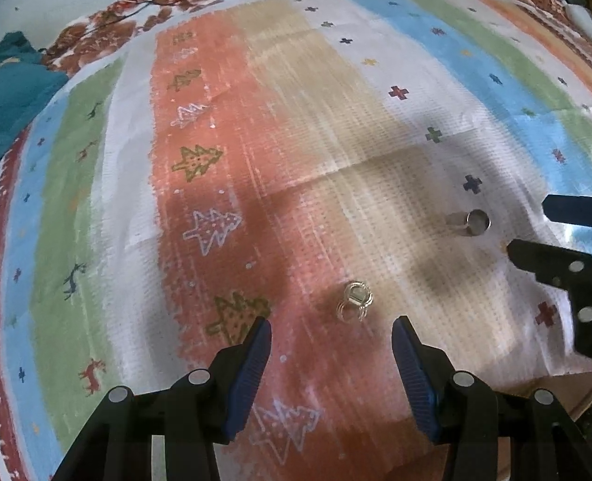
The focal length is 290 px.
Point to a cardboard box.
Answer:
[578, 394]

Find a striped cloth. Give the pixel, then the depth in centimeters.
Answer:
(278, 109), 23.9 centimeters

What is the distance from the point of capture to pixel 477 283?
161 millimetres

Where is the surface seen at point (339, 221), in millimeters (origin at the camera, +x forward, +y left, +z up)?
(190, -29, 13)

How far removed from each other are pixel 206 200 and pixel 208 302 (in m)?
0.077

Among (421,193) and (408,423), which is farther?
(421,193)

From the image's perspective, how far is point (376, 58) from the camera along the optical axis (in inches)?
10.23

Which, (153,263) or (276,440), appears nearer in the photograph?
(276,440)

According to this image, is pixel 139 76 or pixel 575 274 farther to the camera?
pixel 139 76

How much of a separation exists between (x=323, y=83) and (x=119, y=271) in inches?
9.51

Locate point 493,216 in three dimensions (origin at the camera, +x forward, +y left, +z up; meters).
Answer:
(0.176, -0.145, 0.019)

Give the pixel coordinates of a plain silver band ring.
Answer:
[476, 222]

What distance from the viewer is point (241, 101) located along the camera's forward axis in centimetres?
24.9

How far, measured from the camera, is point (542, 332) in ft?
0.451

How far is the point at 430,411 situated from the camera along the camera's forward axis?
0.063m

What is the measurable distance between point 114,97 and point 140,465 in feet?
1.310

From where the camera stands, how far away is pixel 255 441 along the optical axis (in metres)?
0.134

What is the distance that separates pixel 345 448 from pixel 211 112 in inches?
11.22

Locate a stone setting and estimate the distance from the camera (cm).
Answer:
(354, 302), 16.6 cm

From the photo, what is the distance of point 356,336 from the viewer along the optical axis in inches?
6.21

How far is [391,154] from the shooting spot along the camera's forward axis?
207mm
